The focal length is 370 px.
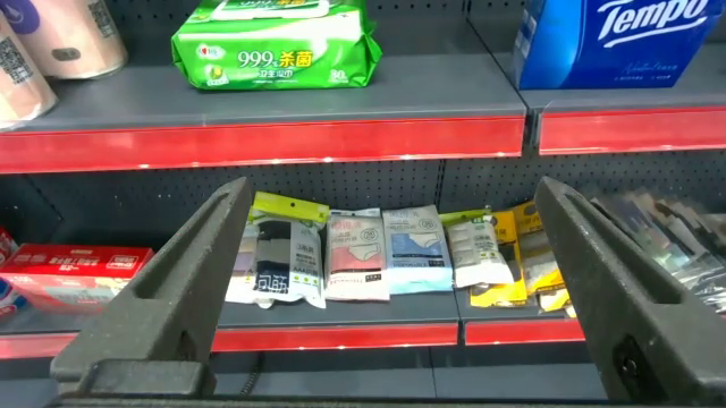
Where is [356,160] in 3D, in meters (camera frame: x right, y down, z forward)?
(-0.003, -0.042, 0.363)

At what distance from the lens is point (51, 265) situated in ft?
2.064

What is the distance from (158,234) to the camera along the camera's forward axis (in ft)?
2.813

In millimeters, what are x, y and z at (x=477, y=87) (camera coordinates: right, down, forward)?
(123, -122, 390)

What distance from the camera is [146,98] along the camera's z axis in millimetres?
401

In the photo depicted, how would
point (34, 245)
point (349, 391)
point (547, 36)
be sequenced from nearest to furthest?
point (547, 36)
point (34, 245)
point (349, 391)

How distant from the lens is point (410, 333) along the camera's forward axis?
0.665m

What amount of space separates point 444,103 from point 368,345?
0.475 metres

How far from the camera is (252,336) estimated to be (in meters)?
0.667

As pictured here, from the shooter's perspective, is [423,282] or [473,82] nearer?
[473,82]

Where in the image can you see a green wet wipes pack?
[276, 45]

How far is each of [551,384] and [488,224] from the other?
1.634ft

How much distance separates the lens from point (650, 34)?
1.147 ft

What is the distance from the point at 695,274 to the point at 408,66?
2.399 feet

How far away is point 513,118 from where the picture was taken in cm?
35.4

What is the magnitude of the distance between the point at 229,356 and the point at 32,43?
0.852 m

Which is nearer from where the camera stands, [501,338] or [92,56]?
[92,56]

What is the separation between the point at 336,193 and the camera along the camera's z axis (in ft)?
2.630
